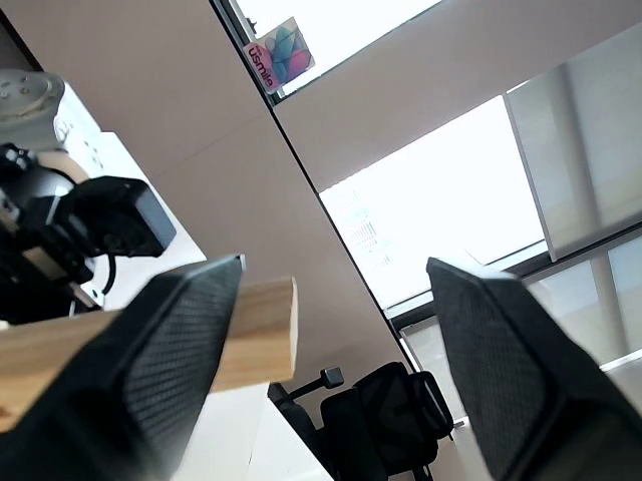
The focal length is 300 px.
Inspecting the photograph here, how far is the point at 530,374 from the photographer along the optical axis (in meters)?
0.06

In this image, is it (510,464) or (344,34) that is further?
(344,34)

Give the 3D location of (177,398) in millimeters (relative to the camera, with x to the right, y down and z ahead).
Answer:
(-34, 32, 69)

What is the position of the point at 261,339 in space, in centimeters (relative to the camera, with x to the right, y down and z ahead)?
(-2.2, 2.8, 9.9)

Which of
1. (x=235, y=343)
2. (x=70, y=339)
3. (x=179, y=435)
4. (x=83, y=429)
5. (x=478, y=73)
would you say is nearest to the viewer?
(x=83, y=429)

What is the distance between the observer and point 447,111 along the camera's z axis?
1.56 m

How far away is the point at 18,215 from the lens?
0.636 feet

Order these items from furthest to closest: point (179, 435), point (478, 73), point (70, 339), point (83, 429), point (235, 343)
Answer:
point (478, 73) → point (70, 339) → point (235, 343) → point (179, 435) → point (83, 429)

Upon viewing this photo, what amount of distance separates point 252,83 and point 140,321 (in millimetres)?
1670

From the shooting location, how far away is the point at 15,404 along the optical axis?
0.12 metres

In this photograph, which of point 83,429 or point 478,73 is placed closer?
point 83,429

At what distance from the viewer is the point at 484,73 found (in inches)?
58.48

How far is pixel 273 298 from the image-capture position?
109 mm

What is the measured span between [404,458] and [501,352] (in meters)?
1.86

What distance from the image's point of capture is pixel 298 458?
77.5 centimetres

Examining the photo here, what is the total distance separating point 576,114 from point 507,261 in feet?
3.02

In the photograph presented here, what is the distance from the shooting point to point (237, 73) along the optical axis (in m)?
1.45

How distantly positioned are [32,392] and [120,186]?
137mm

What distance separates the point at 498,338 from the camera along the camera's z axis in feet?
0.21

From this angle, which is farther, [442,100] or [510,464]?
[442,100]

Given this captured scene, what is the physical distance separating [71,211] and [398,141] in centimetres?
162.8

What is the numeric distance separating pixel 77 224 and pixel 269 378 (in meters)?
0.19

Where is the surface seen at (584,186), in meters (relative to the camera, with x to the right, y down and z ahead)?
(1.525, -0.400, 1.807)
